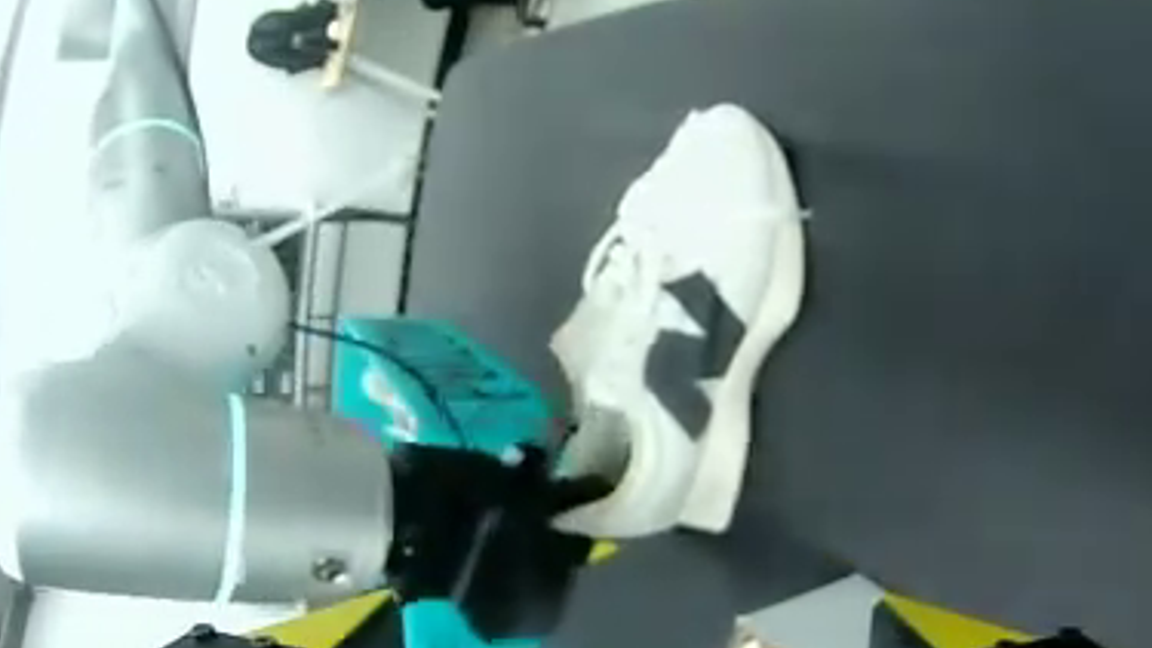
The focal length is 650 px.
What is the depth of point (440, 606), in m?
0.581
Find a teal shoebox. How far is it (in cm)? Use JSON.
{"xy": [499, 413], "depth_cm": 58.9}
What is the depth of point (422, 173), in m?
3.124
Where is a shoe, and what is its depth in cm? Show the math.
Pixel: (689, 299)
Endpoints: (607, 536), (744, 112)
Size in the image = √((744 - 607)² + (536 - 112)²) = 446 px
Physical size ≈ 28.0 cm
Distance = focal length · physical size / size in the image = 650 · 28.0 / 446 = 40.8 cm
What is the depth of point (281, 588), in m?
0.244
